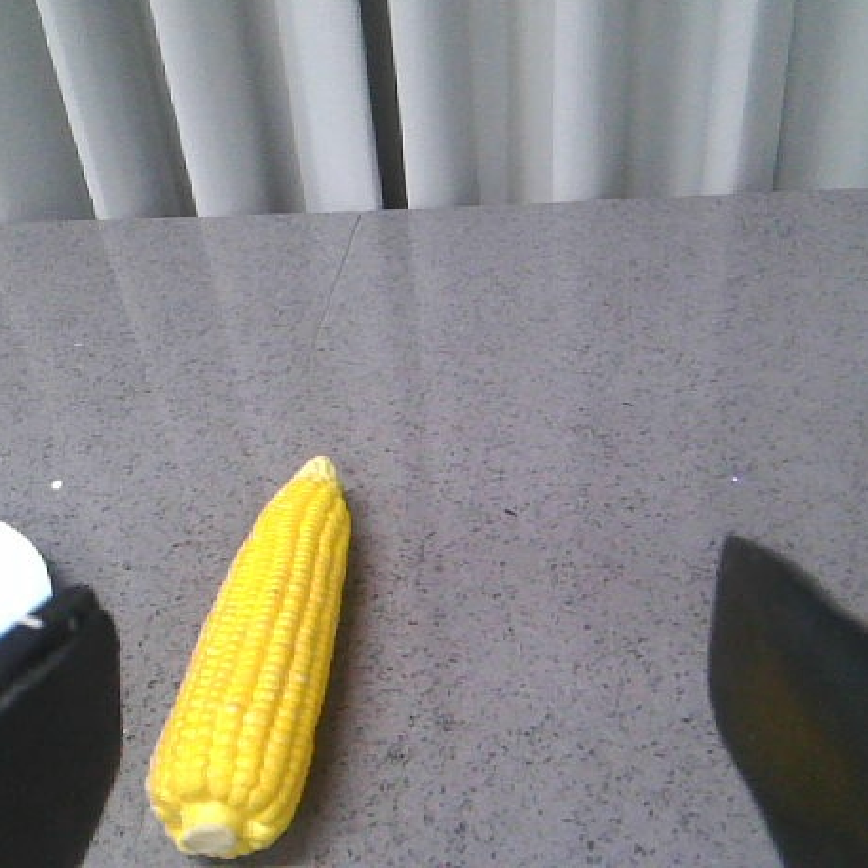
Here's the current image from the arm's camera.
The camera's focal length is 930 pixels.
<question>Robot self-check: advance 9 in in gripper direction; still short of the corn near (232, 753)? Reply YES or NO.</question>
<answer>NO</answer>
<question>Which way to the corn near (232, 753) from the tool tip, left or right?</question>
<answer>left</answer>
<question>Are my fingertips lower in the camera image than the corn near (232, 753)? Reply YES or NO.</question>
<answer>NO</answer>
